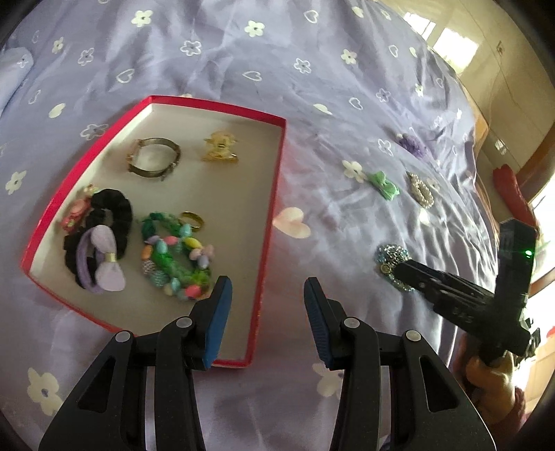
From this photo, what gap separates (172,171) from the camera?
208 mm

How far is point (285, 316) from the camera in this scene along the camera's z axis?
0.511ft

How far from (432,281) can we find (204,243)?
0.697 ft

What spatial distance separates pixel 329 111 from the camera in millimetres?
343

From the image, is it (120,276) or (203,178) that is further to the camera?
(203,178)

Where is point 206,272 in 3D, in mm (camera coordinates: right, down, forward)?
(-43, 32, 147)

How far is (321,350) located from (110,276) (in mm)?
137

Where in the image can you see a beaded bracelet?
(177, 257)

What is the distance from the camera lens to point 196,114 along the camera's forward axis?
26.4cm

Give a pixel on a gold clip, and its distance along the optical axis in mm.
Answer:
(220,151), 213 mm

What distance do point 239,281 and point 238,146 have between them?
16.8 cm

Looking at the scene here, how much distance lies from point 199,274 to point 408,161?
44.3 centimetres

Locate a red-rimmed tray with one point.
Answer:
[270, 194]

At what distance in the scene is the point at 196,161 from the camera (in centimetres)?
22.3

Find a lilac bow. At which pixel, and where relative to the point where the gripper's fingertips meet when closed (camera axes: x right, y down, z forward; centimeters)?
(104, 257), offset (-11.6, -1.4, -1.1)

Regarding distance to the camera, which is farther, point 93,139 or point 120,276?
point 93,139

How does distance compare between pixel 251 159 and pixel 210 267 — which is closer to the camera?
pixel 210 267

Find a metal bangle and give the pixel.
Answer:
(153,163)

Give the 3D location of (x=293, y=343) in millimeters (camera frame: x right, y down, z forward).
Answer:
(20, 87, 144)

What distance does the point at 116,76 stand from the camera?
0.790 feet

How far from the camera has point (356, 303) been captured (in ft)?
0.56

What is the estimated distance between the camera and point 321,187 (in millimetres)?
246
